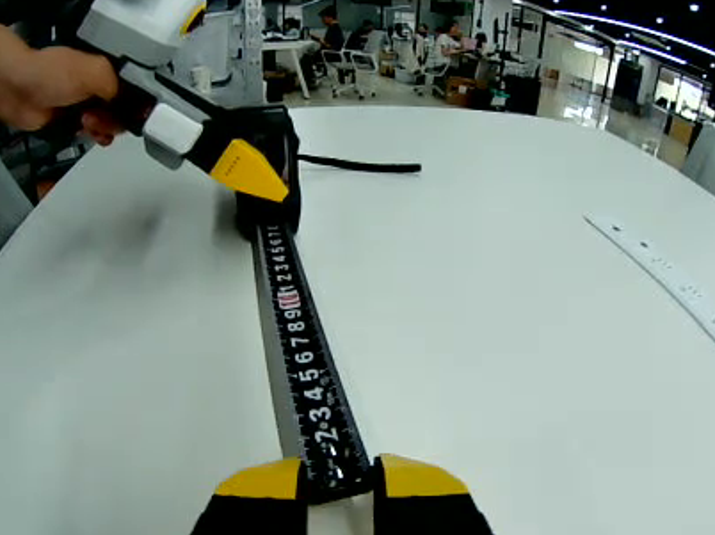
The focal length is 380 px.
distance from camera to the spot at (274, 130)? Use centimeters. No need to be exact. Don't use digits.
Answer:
Twenty-four centimetres.
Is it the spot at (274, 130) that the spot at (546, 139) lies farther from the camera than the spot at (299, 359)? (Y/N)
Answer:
Y.
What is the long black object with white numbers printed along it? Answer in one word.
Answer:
tape
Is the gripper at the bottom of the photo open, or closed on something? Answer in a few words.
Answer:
closed on something
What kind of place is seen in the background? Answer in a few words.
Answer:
an open-plan office
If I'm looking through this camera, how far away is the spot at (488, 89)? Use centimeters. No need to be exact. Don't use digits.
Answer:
Four hundred twenty-two centimetres.
